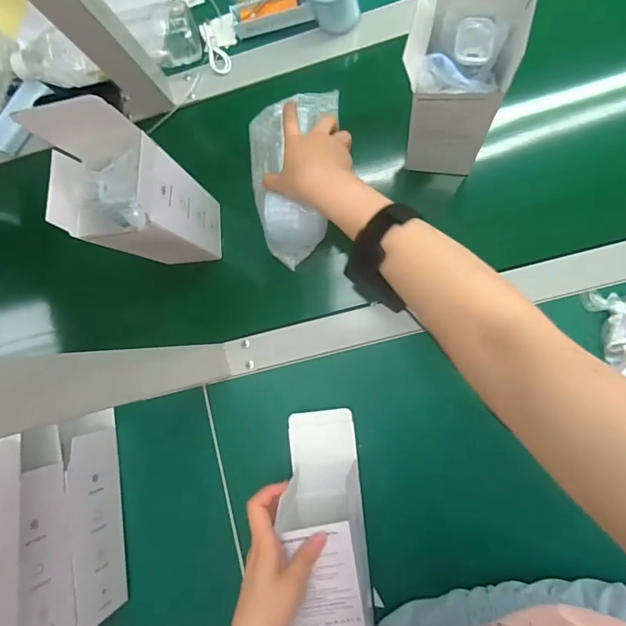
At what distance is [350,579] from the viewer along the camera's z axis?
0.41 metres

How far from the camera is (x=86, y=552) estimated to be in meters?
0.47

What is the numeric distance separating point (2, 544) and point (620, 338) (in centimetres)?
61.1

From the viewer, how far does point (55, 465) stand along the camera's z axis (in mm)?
450

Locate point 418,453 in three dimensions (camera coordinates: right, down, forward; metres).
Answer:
(0.123, 0.163, 0.507)

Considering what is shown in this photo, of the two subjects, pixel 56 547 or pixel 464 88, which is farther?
pixel 56 547

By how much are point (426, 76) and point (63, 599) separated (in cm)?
58.0

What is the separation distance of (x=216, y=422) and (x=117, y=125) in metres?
0.33

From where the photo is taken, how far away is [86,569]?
0.47m

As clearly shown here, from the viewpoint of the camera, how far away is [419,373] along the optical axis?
0.51 metres

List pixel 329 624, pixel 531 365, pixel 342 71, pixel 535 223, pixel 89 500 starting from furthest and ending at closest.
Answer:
pixel 535 223 > pixel 342 71 > pixel 89 500 > pixel 329 624 > pixel 531 365

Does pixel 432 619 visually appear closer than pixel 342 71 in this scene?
Yes

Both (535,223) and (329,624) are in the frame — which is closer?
(329,624)

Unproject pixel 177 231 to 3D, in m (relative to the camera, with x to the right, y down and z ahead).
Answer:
(-0.133, -0.080, 0.420)

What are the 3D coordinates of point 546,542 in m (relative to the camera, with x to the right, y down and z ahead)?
(0.234, 0.228, 0.435)

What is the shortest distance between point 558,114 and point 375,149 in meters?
0.82

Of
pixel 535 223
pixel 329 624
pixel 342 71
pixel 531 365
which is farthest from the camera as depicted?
pixel 535 223

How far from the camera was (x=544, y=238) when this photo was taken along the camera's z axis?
1.36m

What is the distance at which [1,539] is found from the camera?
0.37 metres

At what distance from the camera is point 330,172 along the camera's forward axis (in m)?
0.38

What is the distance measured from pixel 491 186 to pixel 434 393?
113.7 centimetres

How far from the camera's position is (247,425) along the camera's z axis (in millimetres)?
527

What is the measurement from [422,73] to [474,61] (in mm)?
45
